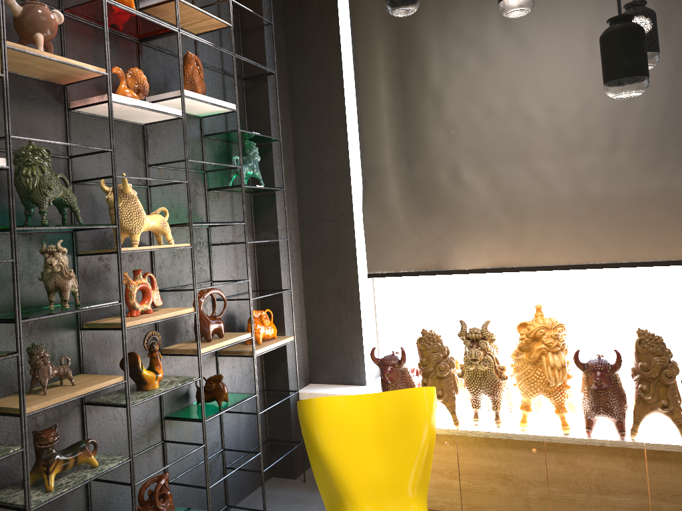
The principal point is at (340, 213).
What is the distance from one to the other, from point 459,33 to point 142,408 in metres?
2.89

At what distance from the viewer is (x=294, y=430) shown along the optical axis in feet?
13.1

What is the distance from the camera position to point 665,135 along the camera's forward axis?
331cm

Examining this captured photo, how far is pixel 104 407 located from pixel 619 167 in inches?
119

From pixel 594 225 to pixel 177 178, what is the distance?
2.44 m

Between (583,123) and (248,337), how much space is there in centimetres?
234

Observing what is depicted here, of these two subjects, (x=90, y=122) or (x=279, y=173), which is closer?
(x=90, y=122)

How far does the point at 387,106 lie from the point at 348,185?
599 millimetres

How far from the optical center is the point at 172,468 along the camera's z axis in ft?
10.3

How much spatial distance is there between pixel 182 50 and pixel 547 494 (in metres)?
3.16

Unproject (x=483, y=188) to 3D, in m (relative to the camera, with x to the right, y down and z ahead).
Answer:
(0.90, -0.15, 3.71)

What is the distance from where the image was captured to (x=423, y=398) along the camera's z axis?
8.75ft

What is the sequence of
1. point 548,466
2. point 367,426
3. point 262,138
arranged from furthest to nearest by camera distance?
point 262,138, point 548,466, point 367,426

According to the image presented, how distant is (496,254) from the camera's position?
3693mm

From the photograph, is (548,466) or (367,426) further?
(548,466)

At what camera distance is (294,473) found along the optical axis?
3.94 m

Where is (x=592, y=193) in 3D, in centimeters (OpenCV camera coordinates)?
(148, -11, 346)

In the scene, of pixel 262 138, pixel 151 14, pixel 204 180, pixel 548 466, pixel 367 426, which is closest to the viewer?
pixel 367 426

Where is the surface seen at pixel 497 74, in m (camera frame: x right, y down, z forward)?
(0.98, -0.87, 3.69)

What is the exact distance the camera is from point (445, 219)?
3796mm

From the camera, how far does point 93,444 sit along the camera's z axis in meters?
2.50

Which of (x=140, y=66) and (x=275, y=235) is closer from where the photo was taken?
(x=140, y=66)

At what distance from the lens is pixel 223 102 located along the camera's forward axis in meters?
3.40
